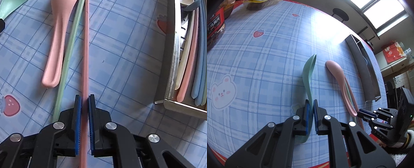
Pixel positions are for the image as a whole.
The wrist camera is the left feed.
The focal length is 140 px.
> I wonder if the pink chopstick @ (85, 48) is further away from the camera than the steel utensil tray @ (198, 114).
Yep
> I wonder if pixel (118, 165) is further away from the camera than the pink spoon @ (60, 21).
Nope
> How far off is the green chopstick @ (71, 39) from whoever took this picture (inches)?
~5.4 inches
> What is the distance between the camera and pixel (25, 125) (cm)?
~12.6 centimeters
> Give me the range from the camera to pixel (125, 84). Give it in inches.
~5.5 inches
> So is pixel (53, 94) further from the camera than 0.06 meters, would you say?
Yep
